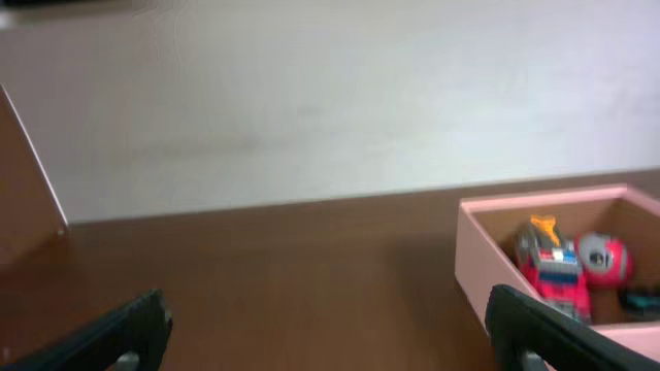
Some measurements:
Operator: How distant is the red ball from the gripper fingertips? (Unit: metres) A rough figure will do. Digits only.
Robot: 0.38
